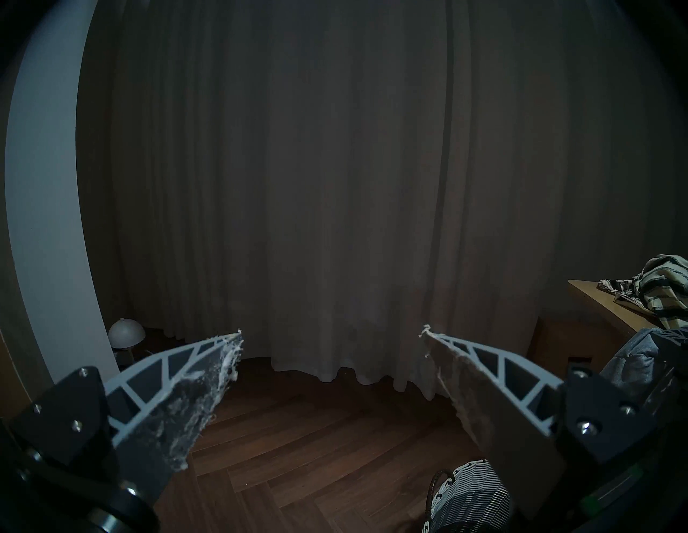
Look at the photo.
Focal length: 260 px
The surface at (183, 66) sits 103.1 cm from the camera.
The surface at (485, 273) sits 100.7 cm from the camera.
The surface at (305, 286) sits 118.2 cm from the camera.
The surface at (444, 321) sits 106.6 cm from the camera.
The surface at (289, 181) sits 105.6 cm from the camera.
